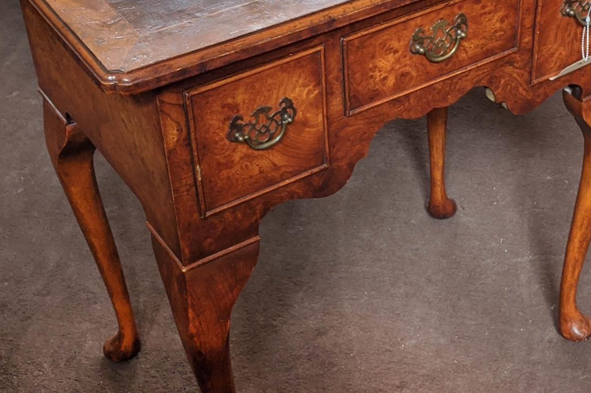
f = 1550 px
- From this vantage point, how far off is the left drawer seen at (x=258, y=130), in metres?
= 1.72
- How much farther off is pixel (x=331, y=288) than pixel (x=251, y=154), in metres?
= 0.70
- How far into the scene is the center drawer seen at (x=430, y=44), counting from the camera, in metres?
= 1.80
